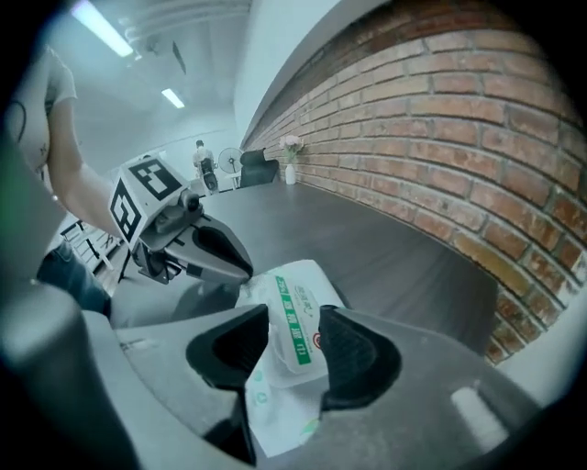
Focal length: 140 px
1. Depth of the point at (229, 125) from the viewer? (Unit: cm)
I'd say 303.3 centimeters.
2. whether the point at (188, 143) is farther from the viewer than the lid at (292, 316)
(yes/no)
yes
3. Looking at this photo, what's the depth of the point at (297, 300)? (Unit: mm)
Somewhere near 139 millimeters.
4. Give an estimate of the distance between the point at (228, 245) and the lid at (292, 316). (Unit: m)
The distance is about 0.125 meters.
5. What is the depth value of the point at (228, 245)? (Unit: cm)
18.2 centimeters.
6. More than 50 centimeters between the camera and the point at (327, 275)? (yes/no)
no
